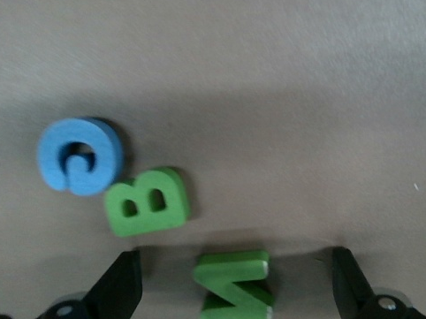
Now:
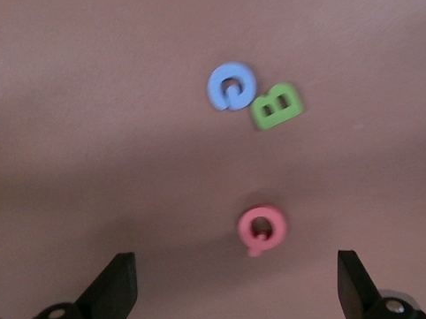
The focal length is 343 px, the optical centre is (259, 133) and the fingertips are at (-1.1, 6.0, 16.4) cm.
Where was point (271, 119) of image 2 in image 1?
[131, 225]
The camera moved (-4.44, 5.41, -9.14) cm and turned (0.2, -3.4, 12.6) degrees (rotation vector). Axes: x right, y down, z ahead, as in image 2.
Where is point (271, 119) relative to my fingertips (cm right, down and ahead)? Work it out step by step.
Same point in image 1: (131, 225)
Lens distortion: small
Corrected for the turn = (131, 225) rotated by (-0.2, 3.4, -12.6) degrees = (176, 248)
Shift in y = 248 − 119 = 129 px
Pixels from centre = 248 − 133 = 115 px
Depth = (focal length × move down − pixels from centre × move ahead) ÷ shift = (343 × 5.41 − 115 × (-9.14)) ÷ 129 = (1855.63 − (-1051.1)) ÷ 129 = 2906.73 ÷ 129 = 22.5 cm
Right of the camera = (x − centre x) × depth ÷ focal length = (271 − 259) × 22.5 ÷ 343 = 0.8 cm
Down from the camera = (y − centre y) × depth ÷ focal length = (119 − 133) × 22.5 ÷ 343 = -0.9 cm
Offset = (right, down, depth) − fingertips = (0.8, -0.9, 22.5) − (-1.1, 6.0, 16.4) = (1.9, -6.9, 6.1) cm
If I closed now, would that point be between the fingertips? no
